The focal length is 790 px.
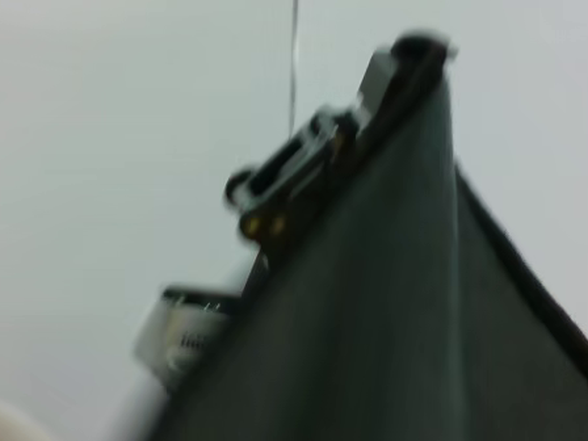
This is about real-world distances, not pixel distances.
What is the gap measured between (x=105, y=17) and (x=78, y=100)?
87mm

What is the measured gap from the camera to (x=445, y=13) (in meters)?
0.811

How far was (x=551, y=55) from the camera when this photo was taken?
0.822 metres

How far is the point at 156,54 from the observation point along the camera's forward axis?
2.560ft

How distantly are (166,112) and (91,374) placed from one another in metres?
0.261

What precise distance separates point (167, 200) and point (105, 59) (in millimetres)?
151

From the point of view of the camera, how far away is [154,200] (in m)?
0.759

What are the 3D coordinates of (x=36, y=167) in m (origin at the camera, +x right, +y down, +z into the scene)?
(-0.245, -0.050, 0.748)

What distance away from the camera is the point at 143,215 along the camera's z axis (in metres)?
0.756

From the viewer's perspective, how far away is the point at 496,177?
2.636 ft

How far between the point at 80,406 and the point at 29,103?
0.956ft

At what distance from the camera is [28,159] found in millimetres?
748

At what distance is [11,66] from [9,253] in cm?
18.1

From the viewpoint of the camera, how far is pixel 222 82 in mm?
784

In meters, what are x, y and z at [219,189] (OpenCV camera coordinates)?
(-0.072, -0.030, 0.770)

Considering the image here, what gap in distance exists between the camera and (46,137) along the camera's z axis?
754 mm

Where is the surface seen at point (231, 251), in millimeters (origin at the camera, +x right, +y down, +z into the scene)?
(-60, 30, 763)

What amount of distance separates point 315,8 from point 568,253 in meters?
0.349
